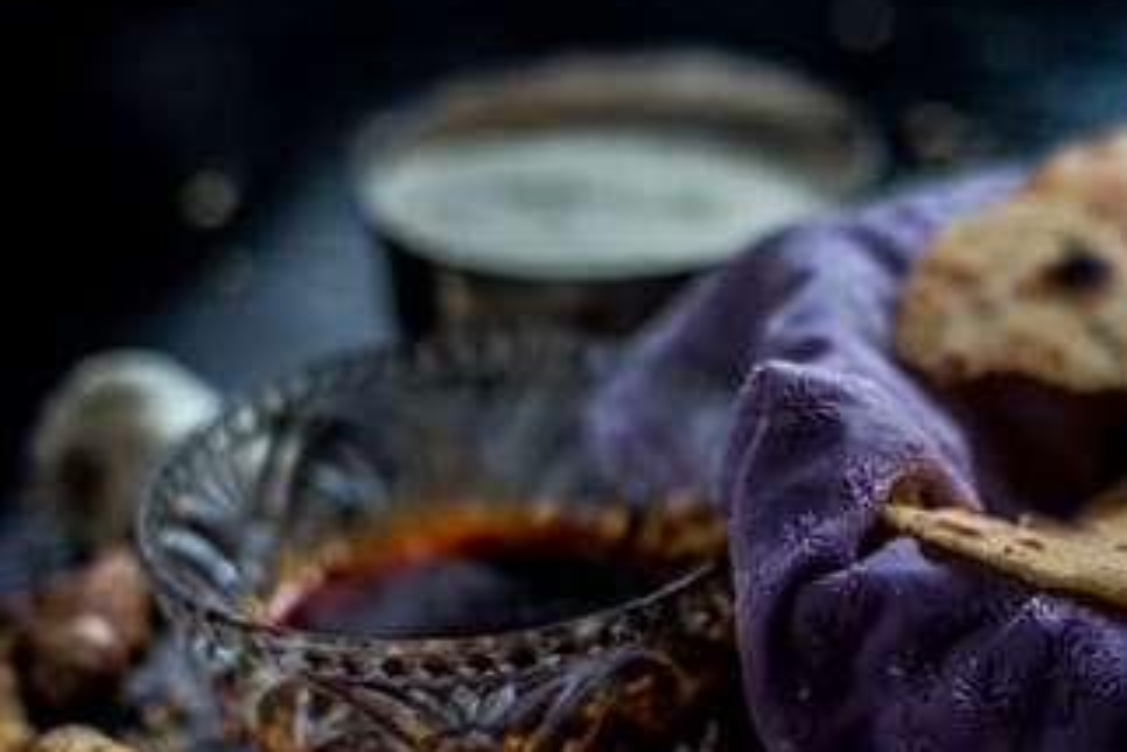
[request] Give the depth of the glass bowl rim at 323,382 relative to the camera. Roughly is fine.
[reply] 67 centimetres.
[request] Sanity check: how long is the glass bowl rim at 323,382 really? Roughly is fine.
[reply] 11 centimetres.
